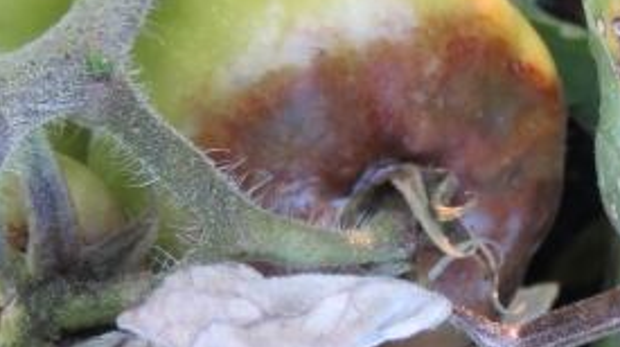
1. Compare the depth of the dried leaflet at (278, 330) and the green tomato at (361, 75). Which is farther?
The green tomato.
